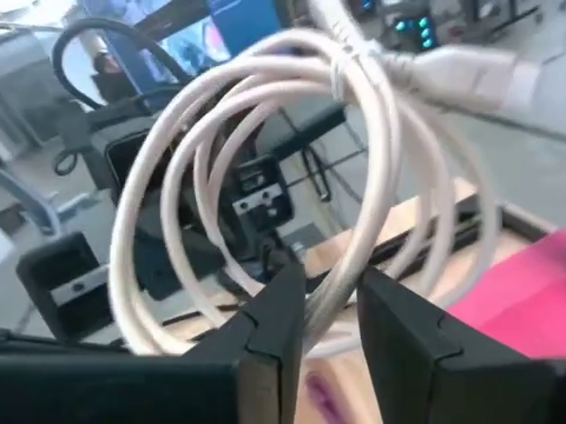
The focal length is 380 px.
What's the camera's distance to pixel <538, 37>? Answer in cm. 384.1cm
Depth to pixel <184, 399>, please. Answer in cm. 3.5cm
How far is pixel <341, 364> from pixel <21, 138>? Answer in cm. 431.0cm
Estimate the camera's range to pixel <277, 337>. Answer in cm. 6.5cm
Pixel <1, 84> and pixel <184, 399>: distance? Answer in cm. 459.7cm
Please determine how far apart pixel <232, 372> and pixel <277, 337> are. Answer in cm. 3.1cm
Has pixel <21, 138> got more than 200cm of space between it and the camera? Yes
